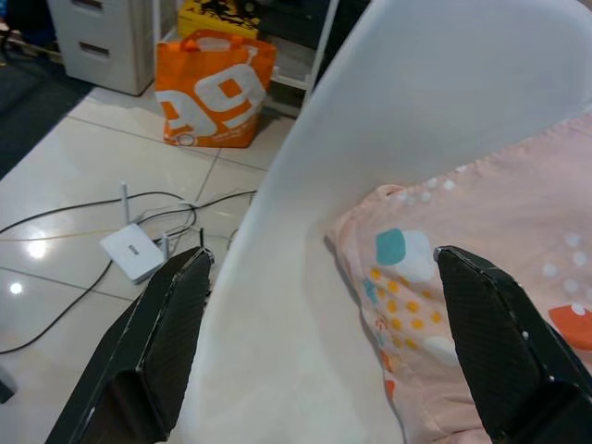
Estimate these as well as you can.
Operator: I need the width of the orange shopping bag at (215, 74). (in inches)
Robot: roughly 12.8 in
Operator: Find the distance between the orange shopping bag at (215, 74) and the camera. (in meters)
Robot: roughly 1.093 m
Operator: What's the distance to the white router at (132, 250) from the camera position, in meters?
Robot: roughly 0.953 m
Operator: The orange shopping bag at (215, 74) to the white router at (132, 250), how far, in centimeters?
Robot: roughly 54.8 cm
